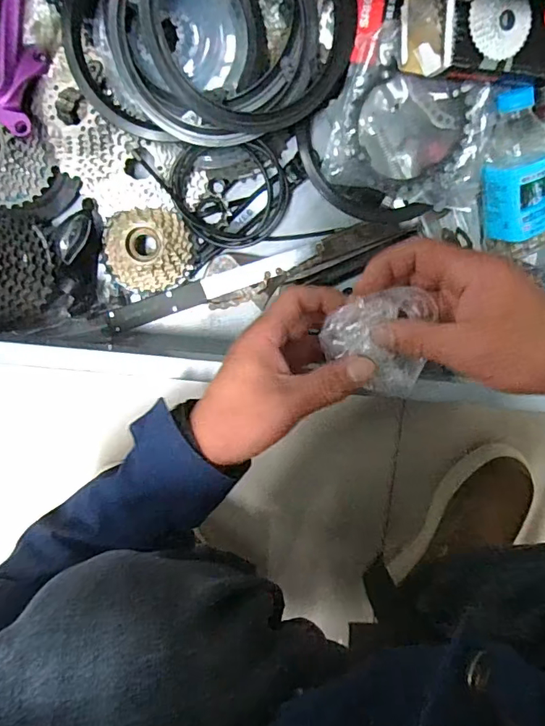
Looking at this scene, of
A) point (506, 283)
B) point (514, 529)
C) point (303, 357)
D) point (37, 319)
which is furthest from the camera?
point (514, 529)

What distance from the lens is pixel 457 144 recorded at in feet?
1.628

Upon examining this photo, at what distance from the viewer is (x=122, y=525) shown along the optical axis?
333mm

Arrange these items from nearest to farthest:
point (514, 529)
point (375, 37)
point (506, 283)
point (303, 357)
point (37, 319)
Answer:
point (506, 283) < point (303, 357) < point (375, 37) < point (37, 319) < point (514, 529)

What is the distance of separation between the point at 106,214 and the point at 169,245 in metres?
0.084

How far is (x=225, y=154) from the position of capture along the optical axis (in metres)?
0.511

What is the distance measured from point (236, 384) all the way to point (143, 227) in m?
0.252

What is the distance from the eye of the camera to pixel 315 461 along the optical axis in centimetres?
64.1

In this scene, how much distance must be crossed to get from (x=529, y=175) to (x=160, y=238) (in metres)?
0.374

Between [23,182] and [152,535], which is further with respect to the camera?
[23,182]

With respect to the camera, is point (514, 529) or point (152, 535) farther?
point (514, 529)

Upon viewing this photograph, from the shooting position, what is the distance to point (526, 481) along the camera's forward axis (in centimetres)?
60.4

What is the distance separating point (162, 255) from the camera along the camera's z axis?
0.508 metres

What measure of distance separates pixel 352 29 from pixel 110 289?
0.353 meters

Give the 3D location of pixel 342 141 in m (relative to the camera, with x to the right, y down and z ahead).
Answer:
(0.069, -0.220, 0.486)

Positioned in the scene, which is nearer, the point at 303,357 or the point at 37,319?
the point at 303,357

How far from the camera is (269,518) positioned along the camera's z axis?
2.059ft

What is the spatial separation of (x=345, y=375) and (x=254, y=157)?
11.45 inches

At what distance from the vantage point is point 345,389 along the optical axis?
32.8 cm

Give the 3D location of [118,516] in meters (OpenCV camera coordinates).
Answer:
(-0.105, 0.105, 0.334)

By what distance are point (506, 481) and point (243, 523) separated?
1.069 feet

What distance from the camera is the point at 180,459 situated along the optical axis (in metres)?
0.327

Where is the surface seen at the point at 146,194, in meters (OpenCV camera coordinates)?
(-0.132, -0.177, 0.510)
